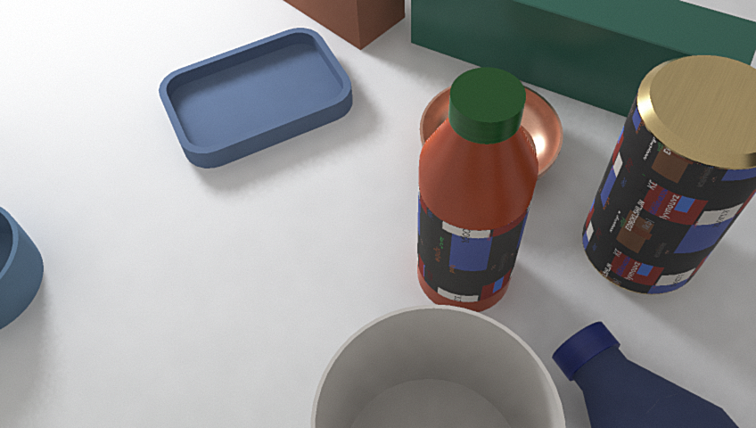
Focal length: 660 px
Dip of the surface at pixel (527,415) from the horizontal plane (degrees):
88
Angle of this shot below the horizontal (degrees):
56
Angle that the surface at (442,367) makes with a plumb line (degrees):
2
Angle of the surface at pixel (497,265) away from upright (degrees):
0
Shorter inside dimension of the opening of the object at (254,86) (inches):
2.9
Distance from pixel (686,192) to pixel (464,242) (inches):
3.9
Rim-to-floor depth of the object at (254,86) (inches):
0.4
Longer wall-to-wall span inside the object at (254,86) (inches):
4.4
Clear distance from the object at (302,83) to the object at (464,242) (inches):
4.6
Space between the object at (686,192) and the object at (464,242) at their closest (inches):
1.7
